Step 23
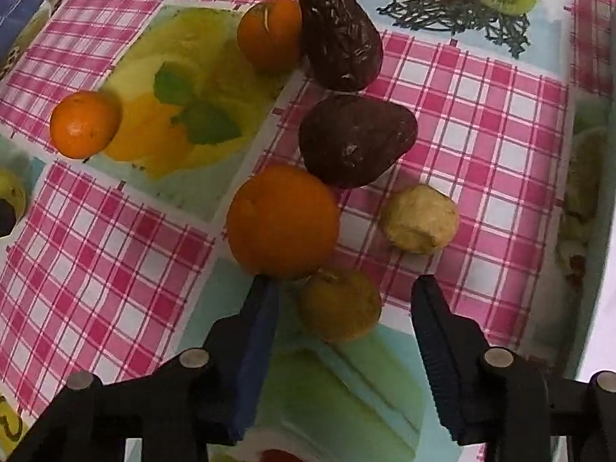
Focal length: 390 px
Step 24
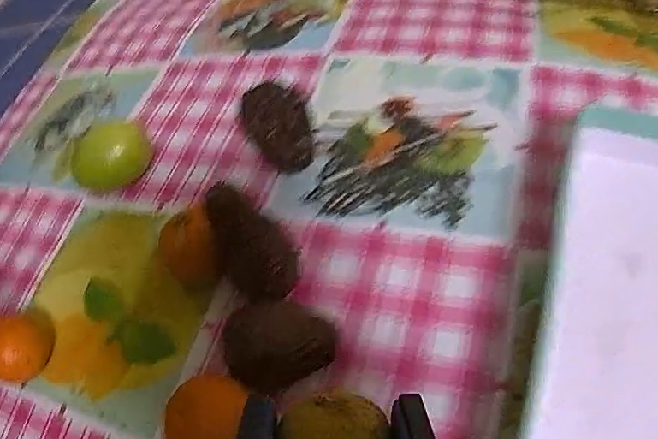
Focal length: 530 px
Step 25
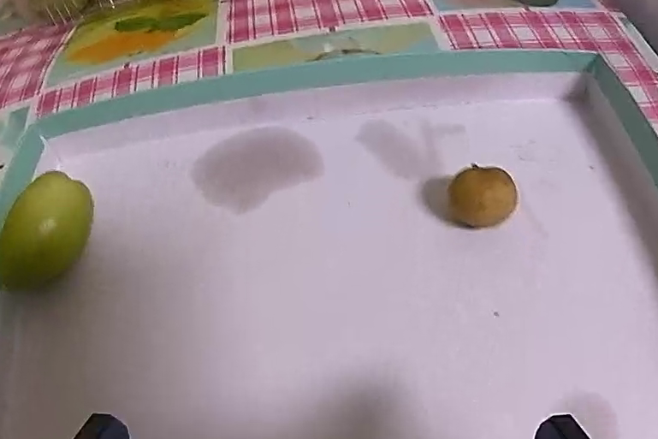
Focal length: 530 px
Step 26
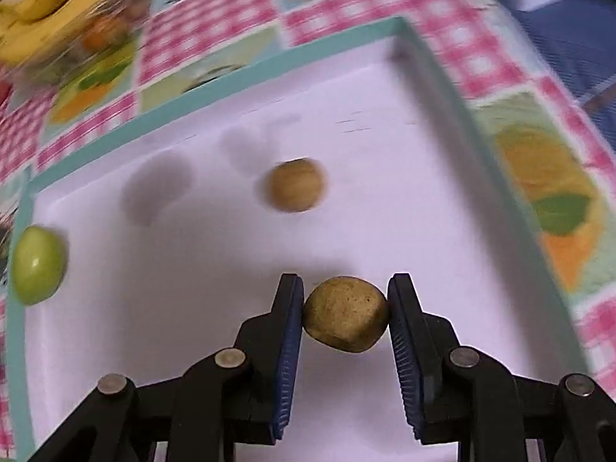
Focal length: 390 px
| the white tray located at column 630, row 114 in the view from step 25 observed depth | 20 cm |
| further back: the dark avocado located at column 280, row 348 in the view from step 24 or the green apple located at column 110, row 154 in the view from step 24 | The green apple |
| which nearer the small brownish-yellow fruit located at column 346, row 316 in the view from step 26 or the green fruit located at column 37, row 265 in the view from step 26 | The small brownish-yellow fruit |
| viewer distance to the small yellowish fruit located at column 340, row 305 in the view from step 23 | 11 cm |
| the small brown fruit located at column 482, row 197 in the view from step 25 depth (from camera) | 19 cm |
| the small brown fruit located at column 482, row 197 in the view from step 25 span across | 3 cm |
